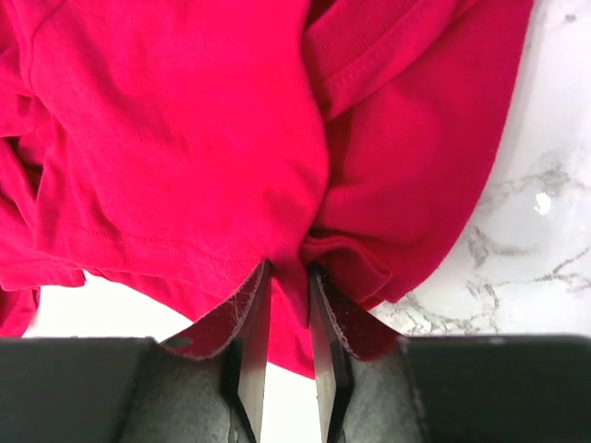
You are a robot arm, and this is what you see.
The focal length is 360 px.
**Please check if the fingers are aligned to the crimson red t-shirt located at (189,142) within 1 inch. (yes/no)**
no

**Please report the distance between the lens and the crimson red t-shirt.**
5.5 inches

